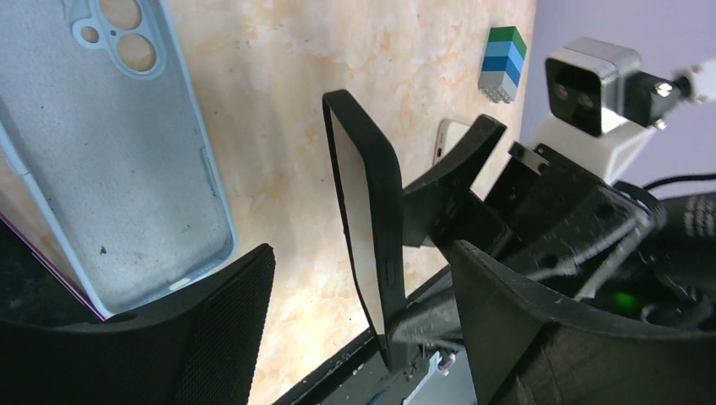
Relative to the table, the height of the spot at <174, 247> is 0.0 centimeters.
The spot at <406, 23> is 0.0 centimeters above the table.
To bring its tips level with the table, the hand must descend 11.1 centimeters.
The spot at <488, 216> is 12.1 centimeters above the table.
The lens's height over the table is 19.6 centimeters.
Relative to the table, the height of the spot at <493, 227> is 12.7 centimeters.
